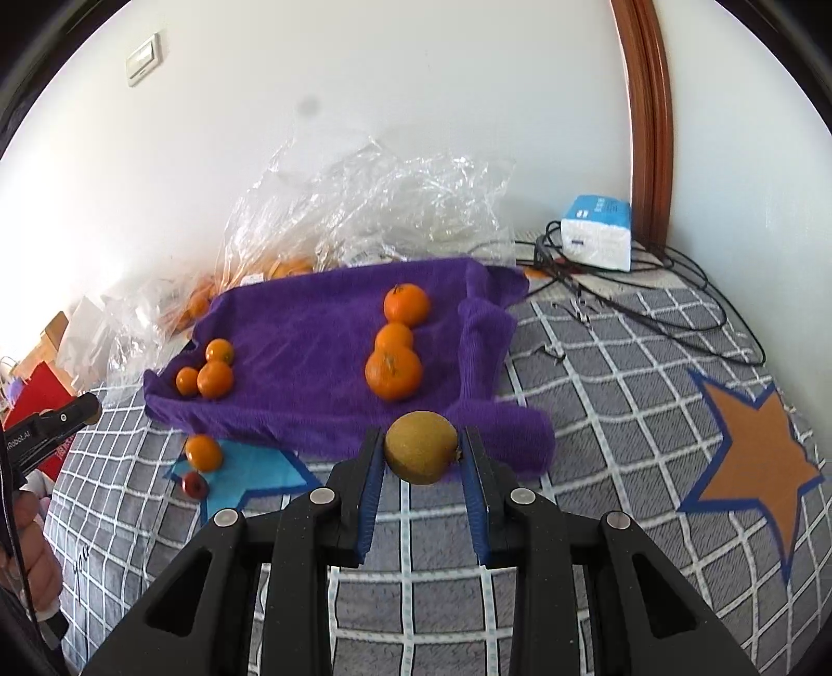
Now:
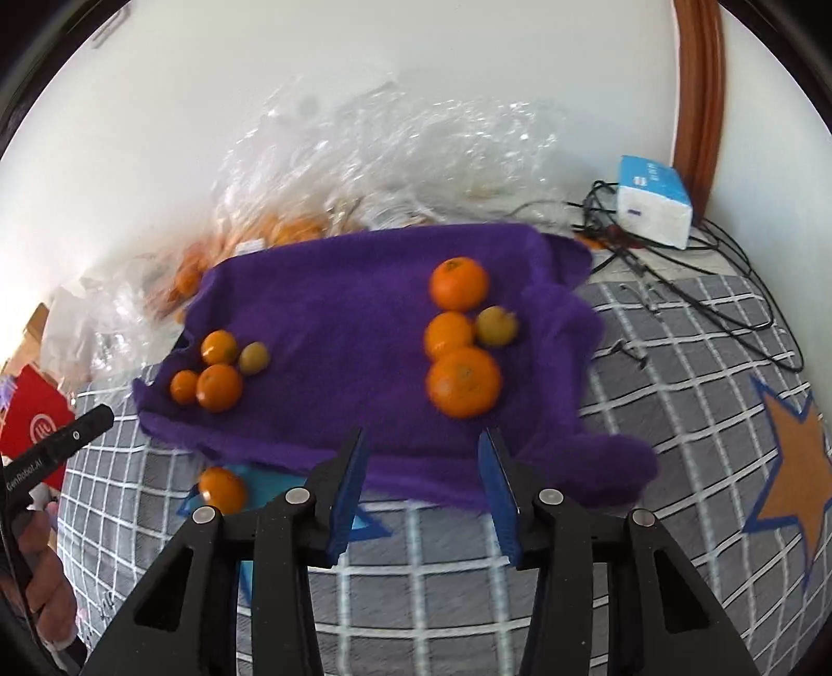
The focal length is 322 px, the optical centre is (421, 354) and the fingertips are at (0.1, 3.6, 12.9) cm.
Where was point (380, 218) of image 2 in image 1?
[356, 258]
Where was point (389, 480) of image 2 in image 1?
[332, 444]
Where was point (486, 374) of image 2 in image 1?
[410, 363]
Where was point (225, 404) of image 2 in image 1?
[218, 392]
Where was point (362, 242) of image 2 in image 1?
[340, 276]
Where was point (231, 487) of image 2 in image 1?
[210, 451]
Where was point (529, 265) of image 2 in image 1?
[466, 287]
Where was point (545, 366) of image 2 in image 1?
[460, 358]
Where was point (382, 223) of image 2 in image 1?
[358, 262]
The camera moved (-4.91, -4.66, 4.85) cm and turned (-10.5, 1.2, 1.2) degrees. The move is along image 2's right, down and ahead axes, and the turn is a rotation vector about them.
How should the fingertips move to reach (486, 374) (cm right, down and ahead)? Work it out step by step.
Same point in image 1: (410, 363)
Lens distortion: small
Without the rotation = (410, 363) rotated by (10.5, -1.2, -1.2) degrees = (403, 304)
Shift in x = 403 - 486 = -83 px
Pixels from centre = 403 - 421 = -18 px
Depth = (focal length · move right - pixels from centre · move ahead) / shift = (322 · (-4.91) - (-18) · 4.85) / (-83) = (-1581.02 - (-87.3)) / (-83) = -1493.72 / (-83) = 18.0 cm
Right of the camera = (x - centre x) · depth / focal length = (486 - 421) · 18.0 / 322 = 3.6 cm
Down from the camera = (y - centre y) · depth / focal length = (374 - 354) · 18.0 / 322 = 1.1 cm
From the fingertips = (right, down, depth) - fingertips = (3.6, 1.1, 18.0) - (0.1, 3.6, 12.9) = (3.5, -2.5, 5.1) cm
Between the fingers? no
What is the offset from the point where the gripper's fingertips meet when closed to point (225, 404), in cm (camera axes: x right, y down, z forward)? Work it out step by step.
Same point in image 1: (218, 392)
Lens distortion: significant, but it mostly cancels in the depth
Without the rotation = (218, 392) rotated by (10.5, -1.2, -1.2) degrees = (210, 337)
Shift in y = 337 - 404 = -67 px
Pixels from centre = 337 - 354 = -17 px
Depth = (focal length · move down - pixels from centre · move ahead) / shift = (322 · (-4.66) - (-17) · 4.85) / (-67) = (-1500.52 - (-82.45)) / (-67) = -1418.07 / (-67) = 21.2 cm
Right of the camera ≈ -15.1 cm
Down from the camera ≈ 3.9 cm
From the fingertips = (right, down, depth) - fingertips = (-15.1, 3.9, 21.2) - (0.1, 3.6, 12.9) = (-15.2, 0.3, 8.3) cm
Between the fingers? no
